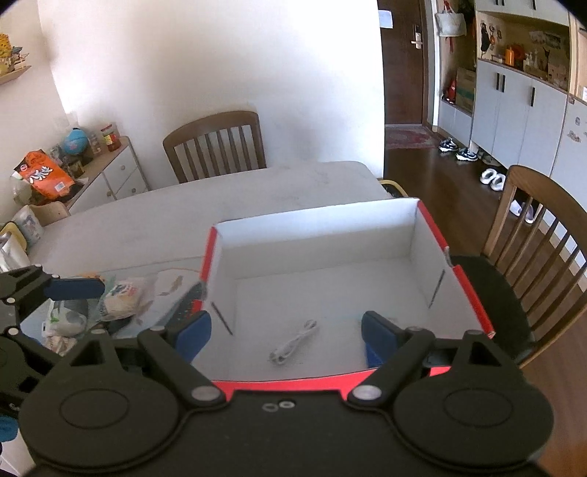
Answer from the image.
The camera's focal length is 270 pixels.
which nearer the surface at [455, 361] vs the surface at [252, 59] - the surface at [455, 361]
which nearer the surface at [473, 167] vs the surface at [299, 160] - the surface at [299, 160]
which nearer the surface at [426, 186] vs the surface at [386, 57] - the surface at [426, 186]
